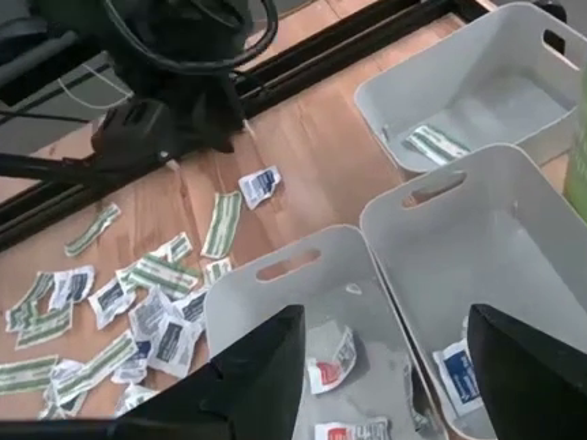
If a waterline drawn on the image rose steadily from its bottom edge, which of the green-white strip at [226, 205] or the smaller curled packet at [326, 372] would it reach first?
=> The smaller curled packet
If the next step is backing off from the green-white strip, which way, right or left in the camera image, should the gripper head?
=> Right
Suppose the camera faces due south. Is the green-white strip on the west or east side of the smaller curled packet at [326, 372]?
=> East
